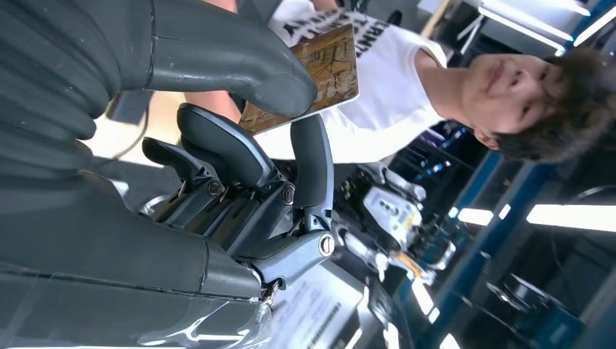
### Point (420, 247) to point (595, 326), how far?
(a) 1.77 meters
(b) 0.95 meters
(b)

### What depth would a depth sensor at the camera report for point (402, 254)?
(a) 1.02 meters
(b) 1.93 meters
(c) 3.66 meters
(b)

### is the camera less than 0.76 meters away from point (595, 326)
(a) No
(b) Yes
(a)

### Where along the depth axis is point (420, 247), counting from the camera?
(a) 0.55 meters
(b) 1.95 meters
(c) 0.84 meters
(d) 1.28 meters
(b)

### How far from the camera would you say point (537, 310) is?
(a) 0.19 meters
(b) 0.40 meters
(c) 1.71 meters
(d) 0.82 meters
(c)

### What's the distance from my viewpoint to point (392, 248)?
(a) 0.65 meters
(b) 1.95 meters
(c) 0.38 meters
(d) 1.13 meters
(b)

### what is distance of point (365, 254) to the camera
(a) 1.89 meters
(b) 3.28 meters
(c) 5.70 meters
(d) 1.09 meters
(a)

